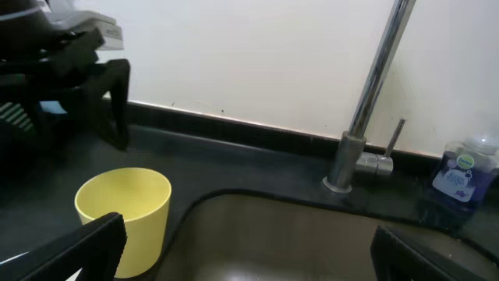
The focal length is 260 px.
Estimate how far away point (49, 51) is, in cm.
17.3
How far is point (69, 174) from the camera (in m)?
0.35
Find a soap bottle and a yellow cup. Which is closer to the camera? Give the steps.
Soap bottle: at (460, 176), depth ≈ 39.4 cm
Yellow cup: at (125, 207), depth ≈ 26.3 cm
Comparison: 26.3 < 39.4
Closer to the camera: yellow cup
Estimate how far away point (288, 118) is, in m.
0.48
